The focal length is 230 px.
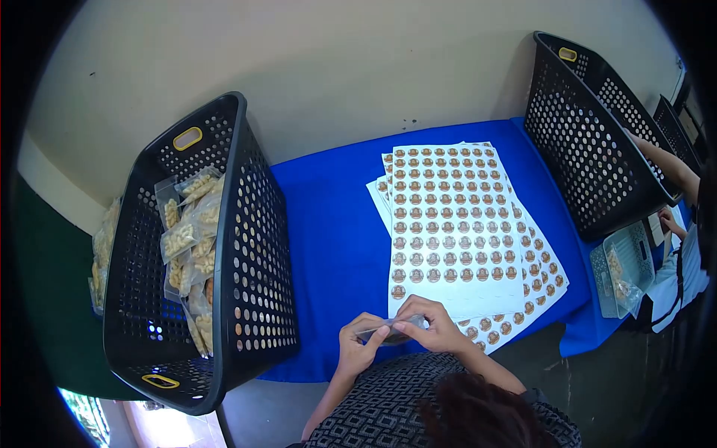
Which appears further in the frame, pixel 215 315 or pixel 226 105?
pixel 226 105

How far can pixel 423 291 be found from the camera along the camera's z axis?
469mm

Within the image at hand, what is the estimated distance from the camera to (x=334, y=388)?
27.1 centimetres

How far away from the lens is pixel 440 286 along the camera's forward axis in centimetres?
46.7

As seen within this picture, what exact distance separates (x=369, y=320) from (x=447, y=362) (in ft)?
0.615

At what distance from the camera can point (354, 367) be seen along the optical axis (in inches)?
10.70

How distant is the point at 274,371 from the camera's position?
1.441 feet

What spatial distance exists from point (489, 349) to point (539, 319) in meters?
0.155

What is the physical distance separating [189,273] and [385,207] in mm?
533

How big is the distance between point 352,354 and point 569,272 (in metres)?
0.565

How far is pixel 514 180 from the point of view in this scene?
534 millimetres

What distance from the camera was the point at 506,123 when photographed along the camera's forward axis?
60.9cm

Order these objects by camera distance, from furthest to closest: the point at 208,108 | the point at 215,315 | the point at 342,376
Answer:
the point at 208,108 > the point at 342,376 > the point at 215,315

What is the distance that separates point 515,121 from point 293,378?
996 millimetres

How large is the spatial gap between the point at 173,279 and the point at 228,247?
407 millimetres

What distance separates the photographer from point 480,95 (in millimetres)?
573

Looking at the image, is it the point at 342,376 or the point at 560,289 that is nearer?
the point at 342,376

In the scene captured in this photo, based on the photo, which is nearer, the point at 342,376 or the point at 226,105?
the point at 342,376

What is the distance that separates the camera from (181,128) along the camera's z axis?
1.253 ft

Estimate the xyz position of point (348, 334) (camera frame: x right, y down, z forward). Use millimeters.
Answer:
(-23, 164, 290)

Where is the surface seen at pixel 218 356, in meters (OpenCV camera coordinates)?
(-0.142, 0.135, 0.158)

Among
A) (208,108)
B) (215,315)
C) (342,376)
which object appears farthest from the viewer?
(208,108)

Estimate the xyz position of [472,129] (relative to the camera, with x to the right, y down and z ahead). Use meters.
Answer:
(0.345, -0.278, 0.633)
